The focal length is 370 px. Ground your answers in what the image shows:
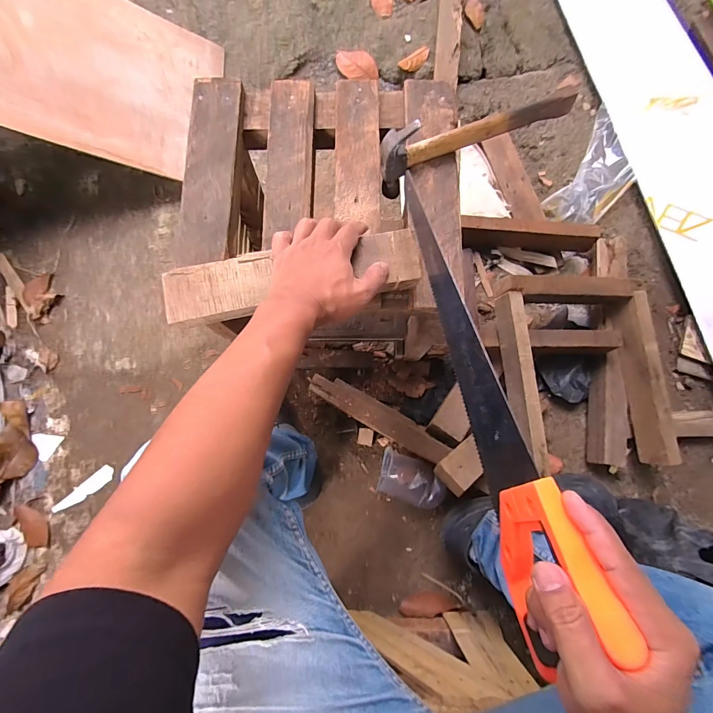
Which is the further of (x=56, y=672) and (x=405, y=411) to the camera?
(x=405, y=411)

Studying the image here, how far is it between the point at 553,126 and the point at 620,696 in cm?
108.0

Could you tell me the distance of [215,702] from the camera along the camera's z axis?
0.904 ft

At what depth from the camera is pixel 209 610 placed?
0.28m

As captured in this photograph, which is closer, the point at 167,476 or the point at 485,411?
the point at 167,476

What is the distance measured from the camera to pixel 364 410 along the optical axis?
0.70m

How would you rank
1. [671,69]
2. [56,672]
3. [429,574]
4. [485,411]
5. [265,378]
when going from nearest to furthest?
[56,672] → [265,378] → [485,411] → [429,574] → [671,69]

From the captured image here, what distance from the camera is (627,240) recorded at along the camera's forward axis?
82.6 centimetres

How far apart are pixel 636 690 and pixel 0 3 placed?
131.3 centimetres

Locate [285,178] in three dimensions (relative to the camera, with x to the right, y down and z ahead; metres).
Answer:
(-0.088, -0.220, 0.453)

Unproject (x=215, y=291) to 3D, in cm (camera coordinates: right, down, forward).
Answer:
(-15.0, -7.0, 39.1)

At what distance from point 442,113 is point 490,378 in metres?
0.37

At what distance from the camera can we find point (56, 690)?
0.14m

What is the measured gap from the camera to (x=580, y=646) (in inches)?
7.73

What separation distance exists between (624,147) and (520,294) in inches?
20.65

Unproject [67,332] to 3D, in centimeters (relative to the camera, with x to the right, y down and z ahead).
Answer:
(-65.0, -5.4, 82.1)

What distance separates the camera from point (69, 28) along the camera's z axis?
30.36 inches

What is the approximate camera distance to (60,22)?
2.505 ft

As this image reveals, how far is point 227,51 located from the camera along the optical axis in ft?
3.12

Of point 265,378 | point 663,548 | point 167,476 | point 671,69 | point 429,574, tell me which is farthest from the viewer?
point 671,69

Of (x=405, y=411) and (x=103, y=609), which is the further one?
(x=405, y=411)

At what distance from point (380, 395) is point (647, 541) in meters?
0.52

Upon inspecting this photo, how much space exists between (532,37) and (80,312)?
1.31 m
